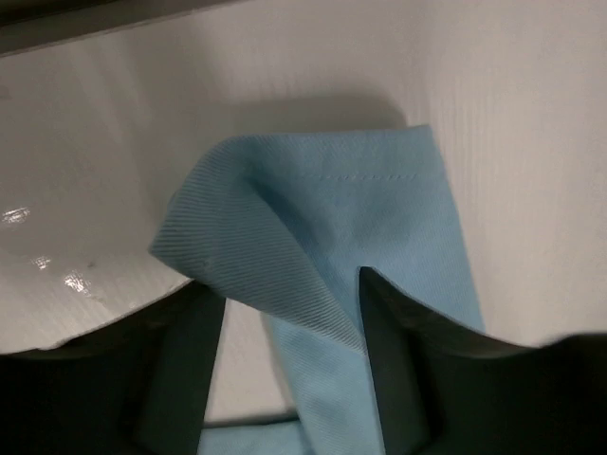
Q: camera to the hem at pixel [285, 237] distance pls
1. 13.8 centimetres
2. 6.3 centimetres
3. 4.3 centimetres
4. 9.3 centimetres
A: 1. 13.8 centimetres
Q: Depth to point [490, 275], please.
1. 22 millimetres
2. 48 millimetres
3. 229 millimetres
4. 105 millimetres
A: 3. 229 millimetres
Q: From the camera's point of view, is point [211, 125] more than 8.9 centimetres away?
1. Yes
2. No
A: 1. Yes
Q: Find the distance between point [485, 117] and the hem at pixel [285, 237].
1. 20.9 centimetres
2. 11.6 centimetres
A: 2. 11.6 centimetres
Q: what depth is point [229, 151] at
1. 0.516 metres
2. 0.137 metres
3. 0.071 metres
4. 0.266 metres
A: 2. 0.137 metres
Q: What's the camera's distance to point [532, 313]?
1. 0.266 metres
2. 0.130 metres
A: 1. 0.266 metres
